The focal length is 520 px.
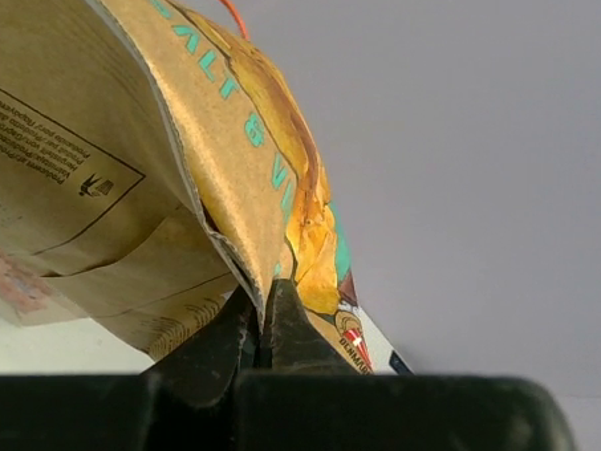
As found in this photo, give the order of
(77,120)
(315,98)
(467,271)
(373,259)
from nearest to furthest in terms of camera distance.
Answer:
(77,120)
(315,98)
(467,271)
(373,259)

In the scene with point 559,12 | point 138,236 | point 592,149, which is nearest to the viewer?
point 138,236

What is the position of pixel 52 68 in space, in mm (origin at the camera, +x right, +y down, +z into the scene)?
(-58, -36, 119)

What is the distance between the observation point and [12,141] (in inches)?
5.18

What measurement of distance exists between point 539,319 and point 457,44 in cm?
46.5

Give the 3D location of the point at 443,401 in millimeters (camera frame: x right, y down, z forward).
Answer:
(9, 11, 33)

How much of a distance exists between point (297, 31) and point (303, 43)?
0.63 inches

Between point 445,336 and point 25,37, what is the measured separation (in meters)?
0.907

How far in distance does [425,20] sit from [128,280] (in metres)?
0.494

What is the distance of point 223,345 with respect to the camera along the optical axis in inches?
3.68

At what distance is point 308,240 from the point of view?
0.550 ft

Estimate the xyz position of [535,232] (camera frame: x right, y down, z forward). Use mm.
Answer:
(313, 10, 698)

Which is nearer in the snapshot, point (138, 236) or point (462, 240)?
point (138, 236)

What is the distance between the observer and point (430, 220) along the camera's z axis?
2.473 ft

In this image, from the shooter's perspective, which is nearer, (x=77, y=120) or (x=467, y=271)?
(x=77, y=120)

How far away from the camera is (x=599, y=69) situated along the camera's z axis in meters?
0.529

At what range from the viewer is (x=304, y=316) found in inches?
4.42

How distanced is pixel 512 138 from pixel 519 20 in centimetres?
14.2

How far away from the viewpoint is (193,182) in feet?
0.367

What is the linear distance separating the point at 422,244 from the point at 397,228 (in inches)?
1.80

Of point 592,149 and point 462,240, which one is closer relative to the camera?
point 592,149

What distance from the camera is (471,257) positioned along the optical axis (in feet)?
2.538

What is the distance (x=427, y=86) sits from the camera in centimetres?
61.2
